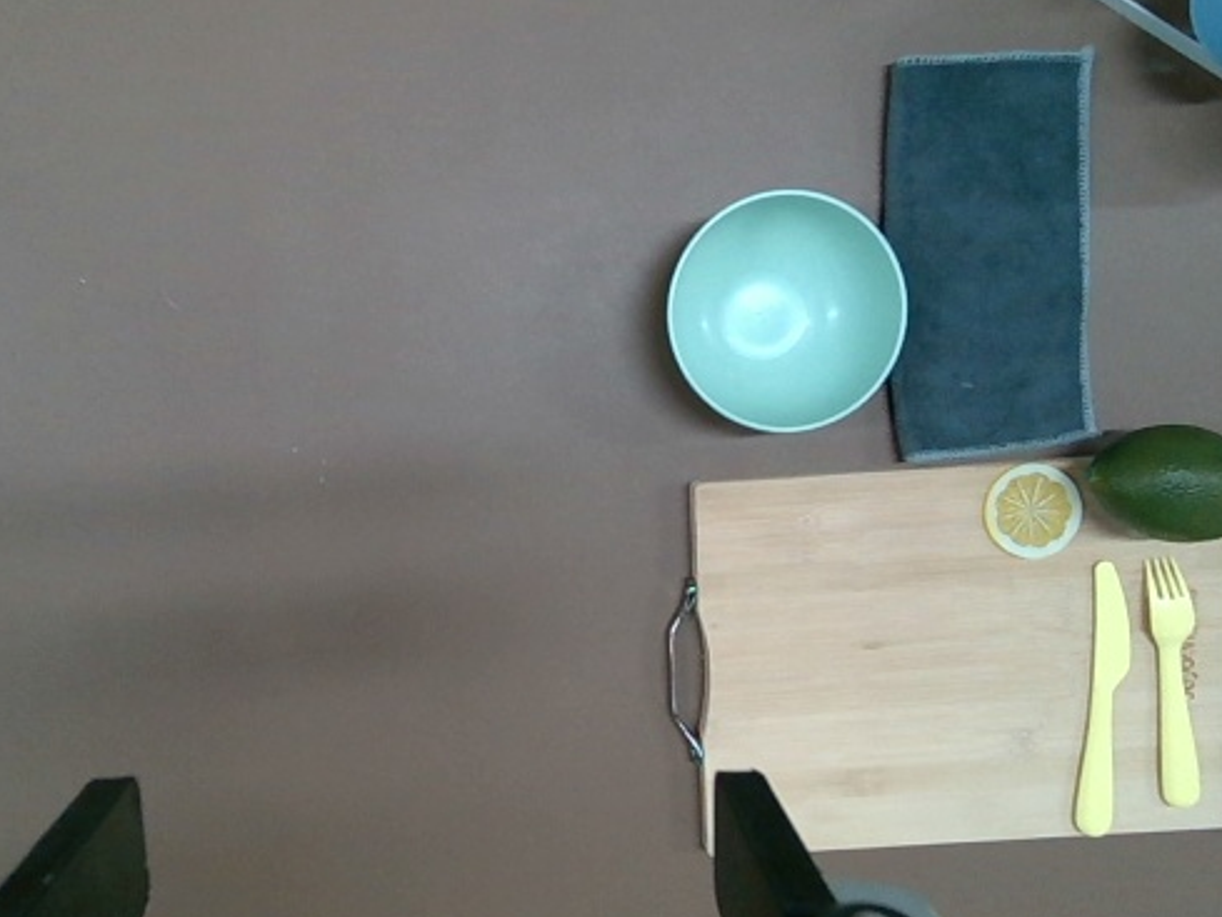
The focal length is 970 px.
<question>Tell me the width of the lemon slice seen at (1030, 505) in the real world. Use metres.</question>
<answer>0.058 metres</answer>
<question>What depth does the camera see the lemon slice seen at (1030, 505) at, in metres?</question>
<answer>0.581 metres</answer>
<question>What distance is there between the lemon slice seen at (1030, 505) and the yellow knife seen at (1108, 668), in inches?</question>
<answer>4.5 inches</answer>
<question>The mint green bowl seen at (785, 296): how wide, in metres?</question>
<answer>0.131 metres</answer>
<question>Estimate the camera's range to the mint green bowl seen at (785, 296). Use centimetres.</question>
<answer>57.2 centimetres</answer>
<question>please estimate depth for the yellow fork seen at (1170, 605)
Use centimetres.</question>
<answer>58.3 centimetres</answer>
